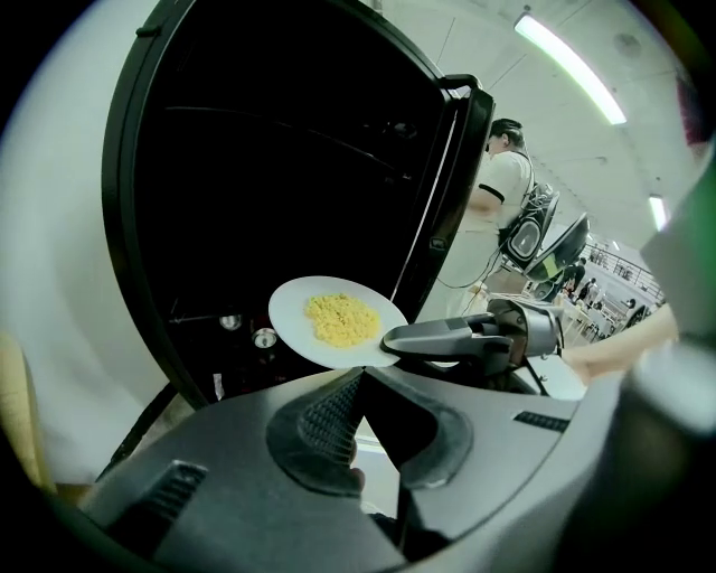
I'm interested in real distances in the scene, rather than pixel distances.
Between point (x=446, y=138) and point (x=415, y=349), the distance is 29 centimetres.
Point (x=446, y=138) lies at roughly 19 centimetres from the camera.
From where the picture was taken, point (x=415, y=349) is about 13 centimetres away.
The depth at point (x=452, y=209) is 22 centimetres.
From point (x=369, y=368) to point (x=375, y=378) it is 1 centimetre.
